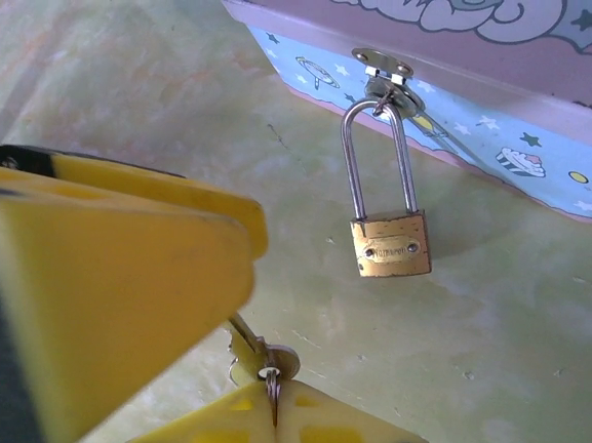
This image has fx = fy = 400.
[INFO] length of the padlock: 2.8 inches
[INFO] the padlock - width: 1.0 inches
